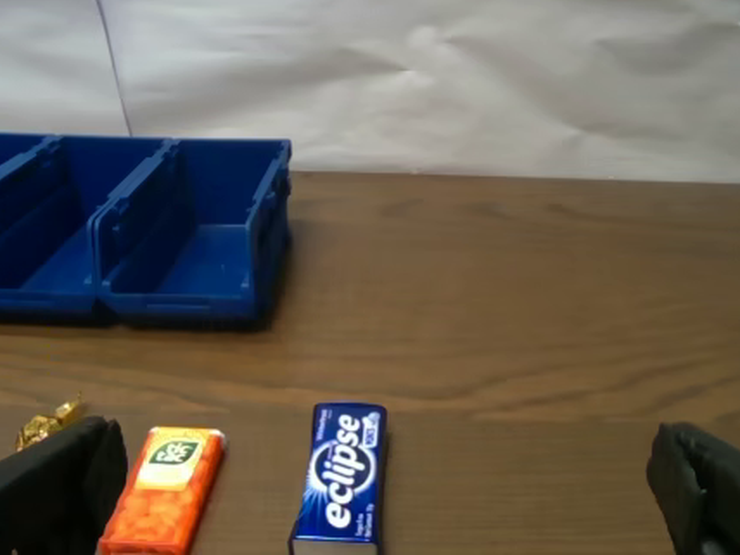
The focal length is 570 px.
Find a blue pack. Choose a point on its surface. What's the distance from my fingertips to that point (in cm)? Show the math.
Where the fingertips would meet: pixel (394, 423), depth ≈ 9.9 cm
Blue pack: pixel (341, 478), depth ≈ 25.3 cm
Ahead = object depth - fingertip depth = 25.3 - 9.9 = 15.4 cm
Right of the fingertips ≈ -2.3 cm
Down from the fingertips ≈ 7.2 cm
Distance = √(ahead² + right² + down²) = √(15.4² + (-2.3)² + 7.2²) = 17.2 cm
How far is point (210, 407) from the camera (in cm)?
32.2
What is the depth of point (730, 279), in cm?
45.4
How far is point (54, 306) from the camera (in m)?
0.358
